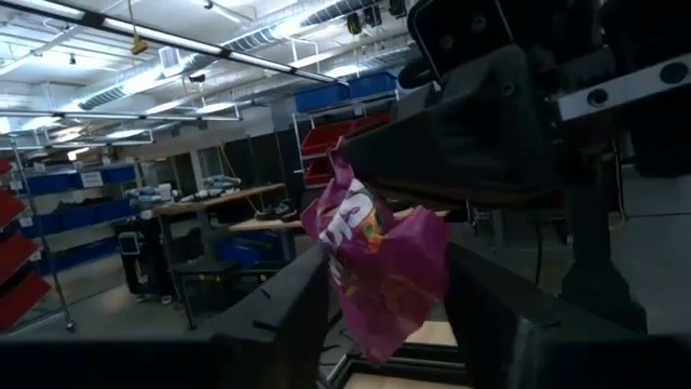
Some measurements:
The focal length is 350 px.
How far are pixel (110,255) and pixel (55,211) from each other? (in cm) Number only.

76.4

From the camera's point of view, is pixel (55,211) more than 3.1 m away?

yes

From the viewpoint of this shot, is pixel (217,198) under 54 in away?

no

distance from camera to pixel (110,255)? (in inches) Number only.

167.5

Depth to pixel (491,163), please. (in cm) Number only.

13.5

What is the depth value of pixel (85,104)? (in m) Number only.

4.869

